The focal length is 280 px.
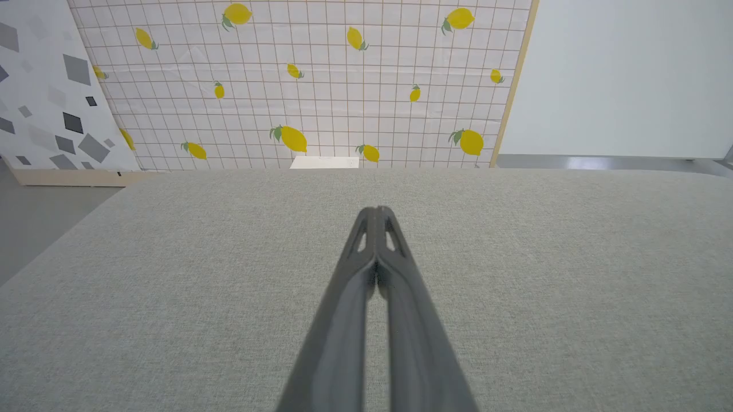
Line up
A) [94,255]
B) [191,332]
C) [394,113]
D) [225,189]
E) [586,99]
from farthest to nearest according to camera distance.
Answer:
[586,99], [394,113], [225,189], [94,255], [191,332]

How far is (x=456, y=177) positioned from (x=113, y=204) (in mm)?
489

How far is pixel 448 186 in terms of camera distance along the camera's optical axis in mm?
390

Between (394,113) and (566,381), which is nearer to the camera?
(566,381)

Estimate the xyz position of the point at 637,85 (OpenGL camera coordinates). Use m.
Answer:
(1.007, 0.402, -0.978)

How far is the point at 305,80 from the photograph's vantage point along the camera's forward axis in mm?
826

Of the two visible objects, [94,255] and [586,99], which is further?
[586,99]

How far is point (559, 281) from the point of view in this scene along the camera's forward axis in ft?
0.810

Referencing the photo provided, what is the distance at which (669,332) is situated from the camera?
206 mm

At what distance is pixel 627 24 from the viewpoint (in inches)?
34.36

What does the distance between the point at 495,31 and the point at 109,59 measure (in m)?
1.102

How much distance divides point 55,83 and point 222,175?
0.891 m

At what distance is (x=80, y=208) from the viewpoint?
967 millimetres

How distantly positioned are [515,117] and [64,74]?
150.1cm

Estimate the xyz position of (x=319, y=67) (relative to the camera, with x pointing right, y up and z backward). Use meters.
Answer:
(-0.124, 0.367, -0.806)

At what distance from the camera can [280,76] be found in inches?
32.34

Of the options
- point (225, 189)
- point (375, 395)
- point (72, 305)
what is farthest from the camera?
point (225, 189)

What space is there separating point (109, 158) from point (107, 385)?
112.0 centimetres

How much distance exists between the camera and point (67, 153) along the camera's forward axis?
97.1 centimetres

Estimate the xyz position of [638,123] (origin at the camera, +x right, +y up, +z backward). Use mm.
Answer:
(1083, 283, -1055)

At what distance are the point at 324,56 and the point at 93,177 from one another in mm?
997

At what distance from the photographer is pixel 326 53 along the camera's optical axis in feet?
2.575
